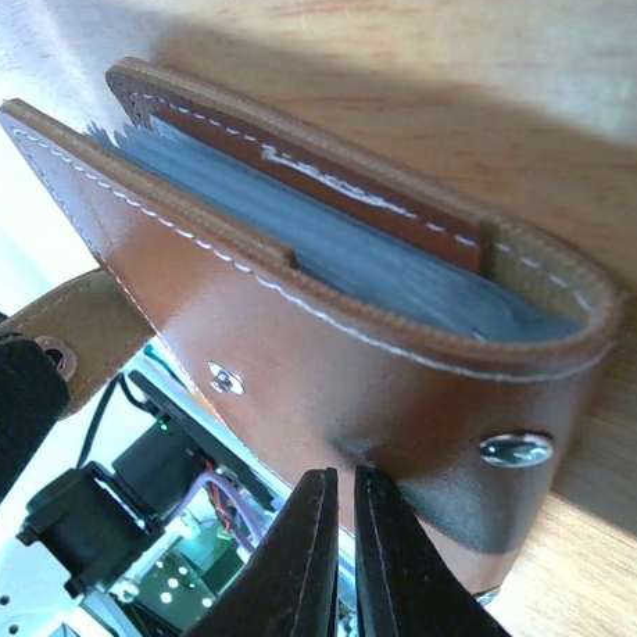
Horizontally in the photo, is the path from the small metal stud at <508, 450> to the card holder at <324, 379> to the right or to the left? Answer in JSON.
Answer: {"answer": "left"}
Which vertical image direction should the gripper follow to line up with the card holder at <324, 379>? Answer in JSON.
Answer: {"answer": "up"}
